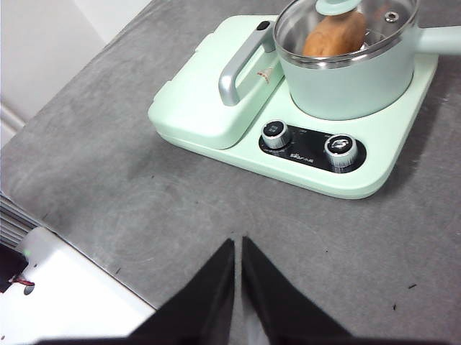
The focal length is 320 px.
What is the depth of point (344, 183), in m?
0.346
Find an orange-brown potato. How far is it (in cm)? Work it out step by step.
Pixel: (338, 35)
Endpoints: (305, 41), (365, 28)
Size in the image = √((365 - 305)² + (41 - 28)²) = 61 px
Actual size ≈ 6.7 cm
Depth = focal length × actual size / size in the image = 320 × 6.7 / 61 = 35.1 cm
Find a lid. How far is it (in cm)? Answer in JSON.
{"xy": [387, 17], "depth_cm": 35.2}
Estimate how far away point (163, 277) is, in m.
0.419
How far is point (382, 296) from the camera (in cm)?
32.0
